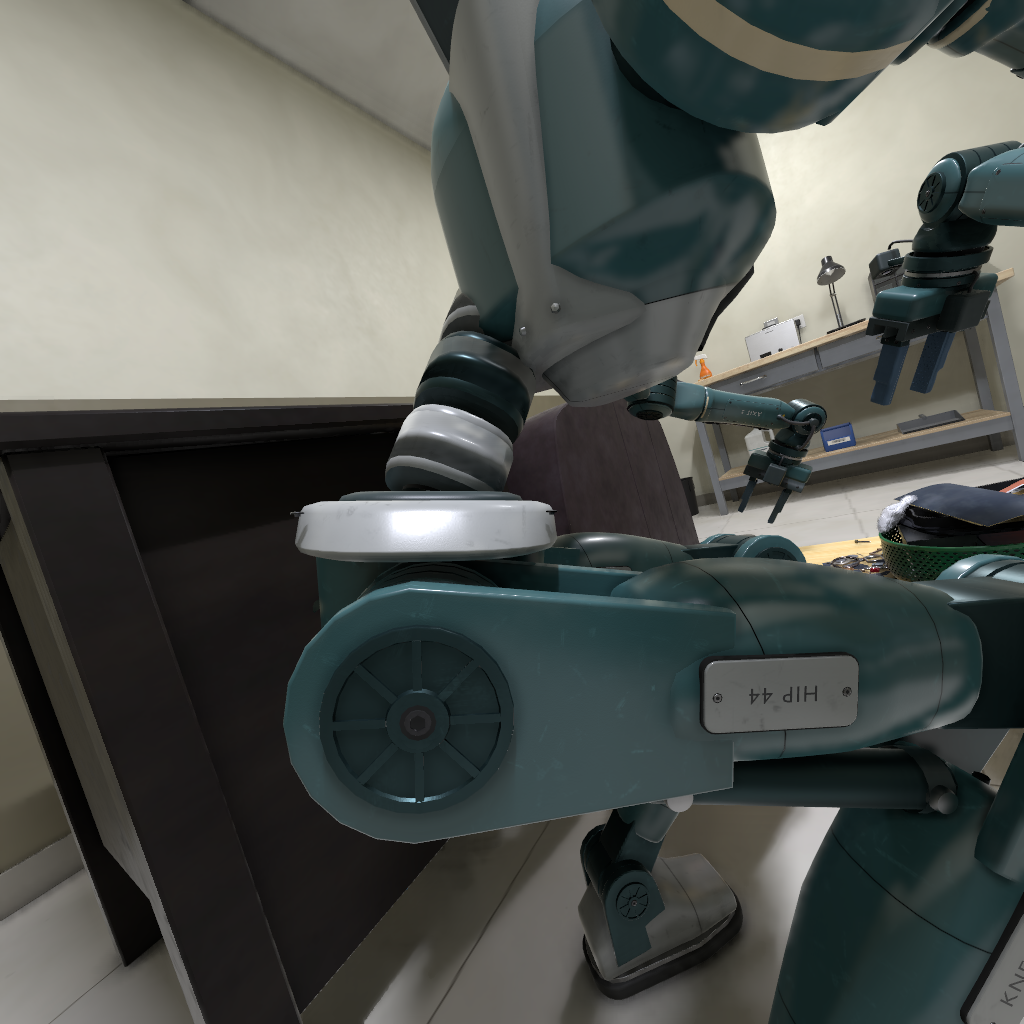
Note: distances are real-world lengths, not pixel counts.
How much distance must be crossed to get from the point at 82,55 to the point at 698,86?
7.341 ft

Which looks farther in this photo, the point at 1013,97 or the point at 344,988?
the point at 1013,97

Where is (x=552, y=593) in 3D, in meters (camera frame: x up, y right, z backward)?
(-0.039, 0.019, -0.212)

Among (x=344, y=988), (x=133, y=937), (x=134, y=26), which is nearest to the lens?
(x=344, y=988)

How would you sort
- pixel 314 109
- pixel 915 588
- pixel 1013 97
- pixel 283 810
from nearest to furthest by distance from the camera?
pixel 915 588
pixel 283 810
pixel 314 109
pixel 1013 97

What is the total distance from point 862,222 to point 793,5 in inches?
140.29

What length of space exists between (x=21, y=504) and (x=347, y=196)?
2.37 metres

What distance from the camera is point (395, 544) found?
0.719 ft

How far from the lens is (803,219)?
281.2 cm

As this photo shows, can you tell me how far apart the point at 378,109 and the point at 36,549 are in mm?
2967

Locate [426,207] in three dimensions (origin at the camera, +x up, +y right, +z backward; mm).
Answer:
(1782, -500, -2589)

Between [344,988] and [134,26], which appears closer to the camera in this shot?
[344,988]

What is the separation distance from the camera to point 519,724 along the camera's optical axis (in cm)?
20.4

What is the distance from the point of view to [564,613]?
202 millimetres

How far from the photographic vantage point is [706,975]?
49.0cm

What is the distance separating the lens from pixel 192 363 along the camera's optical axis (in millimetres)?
1459

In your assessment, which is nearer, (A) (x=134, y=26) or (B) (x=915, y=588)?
(B) (x=915, y=588)

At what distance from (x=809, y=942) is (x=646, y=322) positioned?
43.0cm

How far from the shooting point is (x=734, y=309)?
10.257 ft

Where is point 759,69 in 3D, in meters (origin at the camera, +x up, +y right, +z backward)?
(0.184, 0.103, -0.184)

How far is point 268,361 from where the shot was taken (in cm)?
166.2

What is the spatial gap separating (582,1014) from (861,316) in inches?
140.21

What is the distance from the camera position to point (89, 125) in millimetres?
1365
